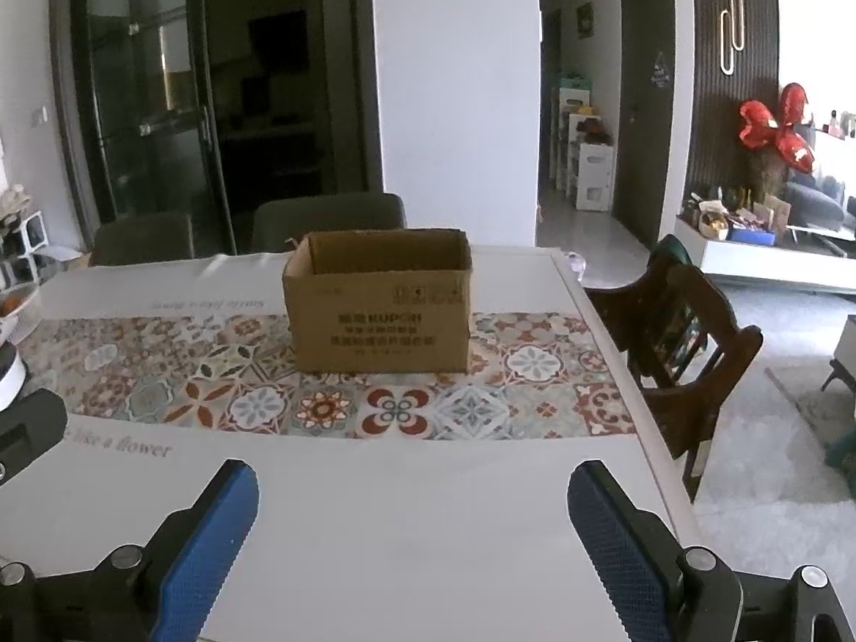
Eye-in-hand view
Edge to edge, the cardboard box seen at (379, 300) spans 22.3 cm.
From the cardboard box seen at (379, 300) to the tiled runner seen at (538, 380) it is 22.9 cm.
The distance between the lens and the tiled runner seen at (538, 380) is 57.1 cm.
